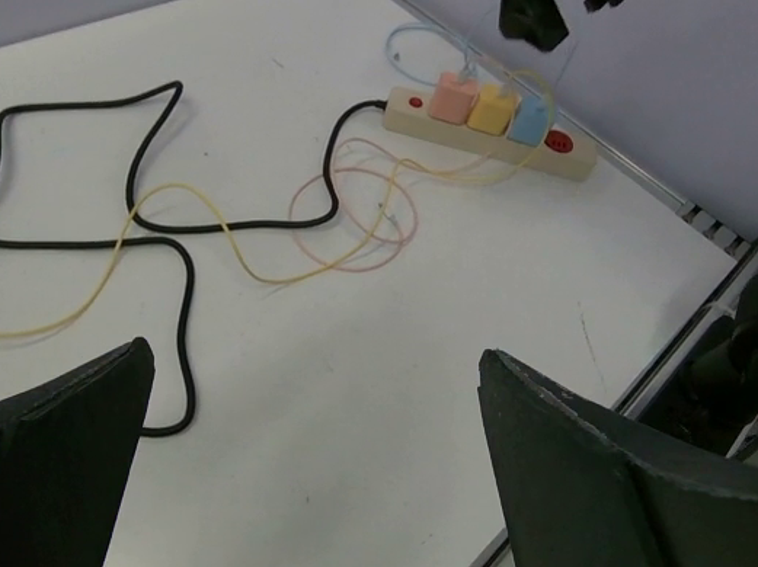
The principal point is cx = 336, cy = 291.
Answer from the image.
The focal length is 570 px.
Q1. Identify the yellow plug and give its position relative to the camera as x, y, z in cm, using the axes x right, y up, z backward.
A1. [17.0, 20.0, -60.9]

Q2. Where would the power strip be in the camera's coordinate system (x right, y up, z backward)? Give x, y, z in cm.
A2. [25.9, 15.3, -64.0]

